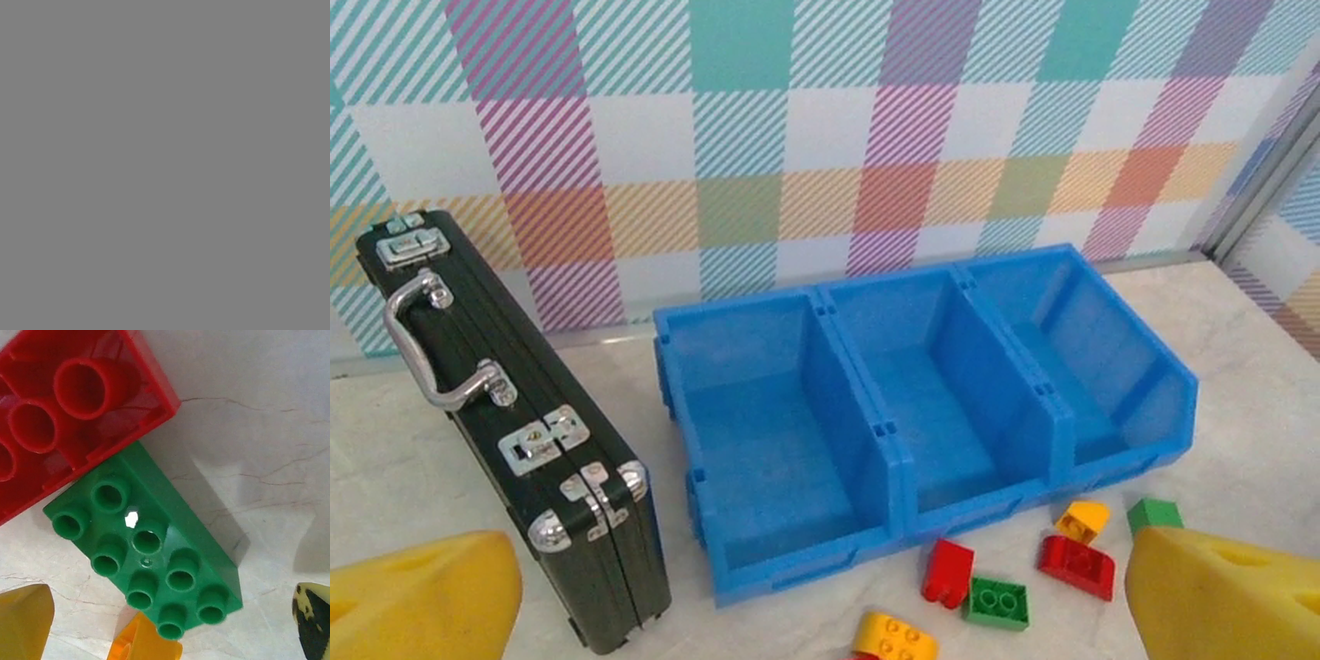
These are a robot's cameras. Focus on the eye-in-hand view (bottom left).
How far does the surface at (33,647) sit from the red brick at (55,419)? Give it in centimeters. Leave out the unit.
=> 6.8
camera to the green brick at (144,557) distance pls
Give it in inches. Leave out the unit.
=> 3.3
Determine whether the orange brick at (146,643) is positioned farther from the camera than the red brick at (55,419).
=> yes
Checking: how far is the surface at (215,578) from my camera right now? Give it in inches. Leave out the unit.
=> 3.3
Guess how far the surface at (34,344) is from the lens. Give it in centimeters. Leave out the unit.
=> 6.5
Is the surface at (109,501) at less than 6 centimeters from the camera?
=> no
